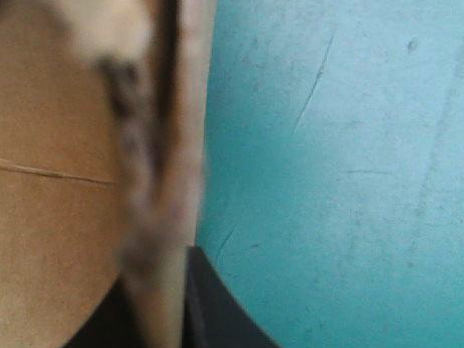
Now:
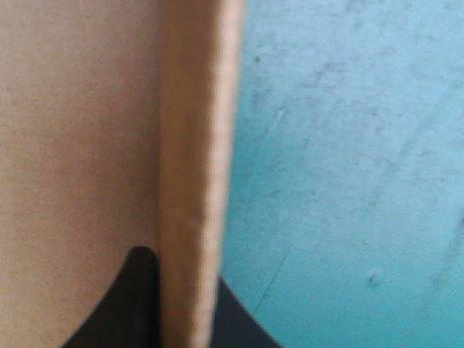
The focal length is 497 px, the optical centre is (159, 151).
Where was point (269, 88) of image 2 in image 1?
out of view
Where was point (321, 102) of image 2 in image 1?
out of view
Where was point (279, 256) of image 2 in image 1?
[327, 37]
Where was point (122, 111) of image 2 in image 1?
out of view
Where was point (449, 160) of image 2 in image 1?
out of view
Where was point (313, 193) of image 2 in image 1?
out of view
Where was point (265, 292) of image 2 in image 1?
[318, 71]
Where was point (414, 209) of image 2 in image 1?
out of view
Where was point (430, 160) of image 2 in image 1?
out of view
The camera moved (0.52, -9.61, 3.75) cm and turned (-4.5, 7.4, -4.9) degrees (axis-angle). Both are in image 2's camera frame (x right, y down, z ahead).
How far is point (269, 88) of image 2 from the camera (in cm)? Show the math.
In image 1: out of view, so can't triangulate
Depth ≈ 16.1 cm
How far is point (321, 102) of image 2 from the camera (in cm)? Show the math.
In image 1: out of view, so can't triangulate
Depth ≈ 16.1 cm
